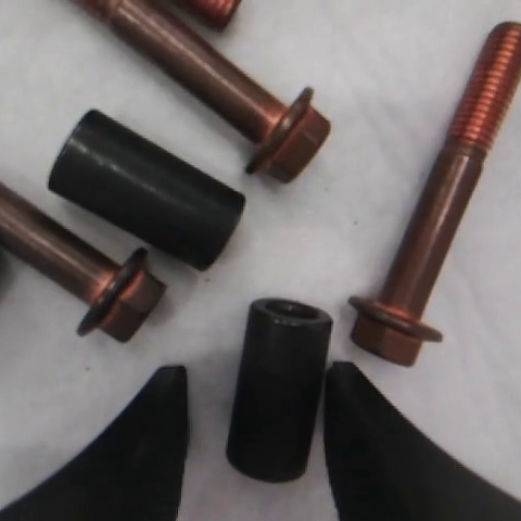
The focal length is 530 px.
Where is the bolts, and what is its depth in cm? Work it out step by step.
Location: (431, 217)
Edges: (383, 358), (479, 52)
Size in the image = √((479 - 383)² + (358 - 52)²) = 321 px
Physical size ≈ 6.7 cm
Distance from the camera = focal length · physical size / size in the image = 530 · 6.7 / 321 = 11.1 cm
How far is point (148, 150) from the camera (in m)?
0.097
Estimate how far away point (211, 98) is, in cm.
9.9
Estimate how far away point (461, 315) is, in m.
0.124
